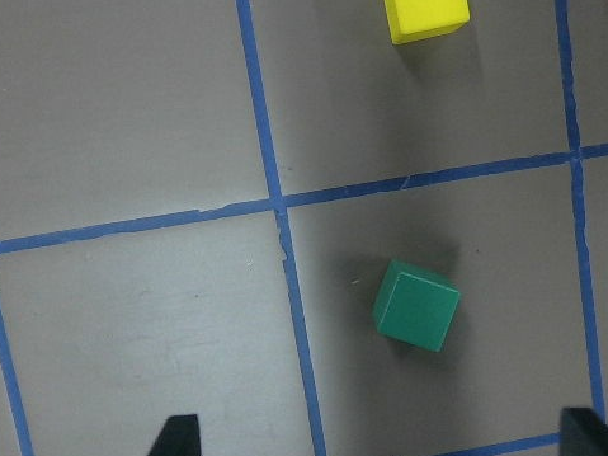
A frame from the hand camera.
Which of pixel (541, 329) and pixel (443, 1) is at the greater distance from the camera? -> Pixel (541, 329).
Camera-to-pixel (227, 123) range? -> 465 millimeters.
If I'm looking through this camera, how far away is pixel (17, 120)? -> 466 millimeters.
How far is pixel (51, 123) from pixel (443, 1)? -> 311 millimeters.
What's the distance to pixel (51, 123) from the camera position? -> 466 millimeters.
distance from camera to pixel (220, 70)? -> 458 millimeters.
